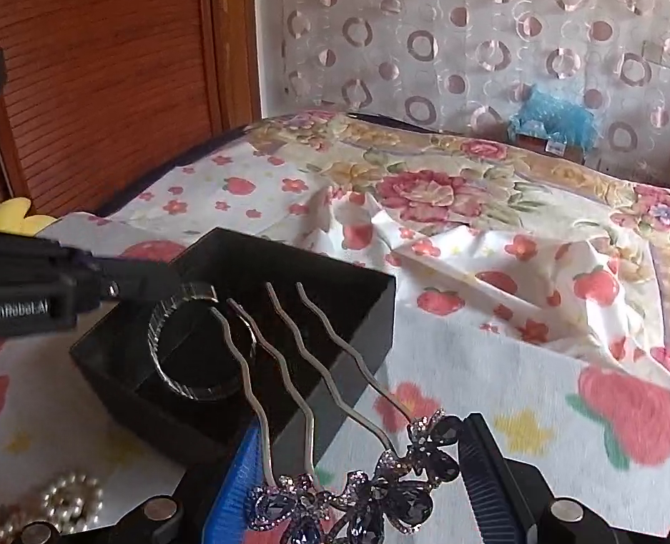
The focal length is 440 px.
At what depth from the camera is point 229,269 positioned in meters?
0.282

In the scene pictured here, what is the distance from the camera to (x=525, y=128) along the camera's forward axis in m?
1.708

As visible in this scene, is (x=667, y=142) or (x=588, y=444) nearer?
(x=588, y=444)

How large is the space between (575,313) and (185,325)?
1.787 ft

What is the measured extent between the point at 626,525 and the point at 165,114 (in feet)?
4.250

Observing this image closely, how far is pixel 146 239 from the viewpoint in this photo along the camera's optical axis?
38.9cm

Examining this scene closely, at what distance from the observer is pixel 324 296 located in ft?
0.818

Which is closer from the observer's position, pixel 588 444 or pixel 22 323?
pixel 22 323

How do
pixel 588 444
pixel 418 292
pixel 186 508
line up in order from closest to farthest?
pixel 186 508
pixel 588 444
pixel 418 292

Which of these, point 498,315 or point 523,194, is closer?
point 498,315

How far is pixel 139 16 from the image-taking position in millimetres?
922

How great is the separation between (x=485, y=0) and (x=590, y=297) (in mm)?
1573

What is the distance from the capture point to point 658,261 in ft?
2.640

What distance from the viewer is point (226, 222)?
0.896 meters

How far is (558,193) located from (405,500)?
1121mm

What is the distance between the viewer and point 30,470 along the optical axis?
0.642 feet

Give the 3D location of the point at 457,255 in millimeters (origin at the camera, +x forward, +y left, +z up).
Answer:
(802, -227, 33)

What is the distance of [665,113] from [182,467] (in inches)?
79.97

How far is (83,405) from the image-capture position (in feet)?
0.775

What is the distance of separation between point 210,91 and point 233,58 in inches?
34.81

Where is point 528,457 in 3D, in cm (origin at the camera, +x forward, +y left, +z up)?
(19.7, -9.9, -9.4)

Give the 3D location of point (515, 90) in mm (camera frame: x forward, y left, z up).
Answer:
(1725, -783, 826)

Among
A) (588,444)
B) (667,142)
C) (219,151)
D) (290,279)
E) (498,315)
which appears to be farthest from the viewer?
(667,142)
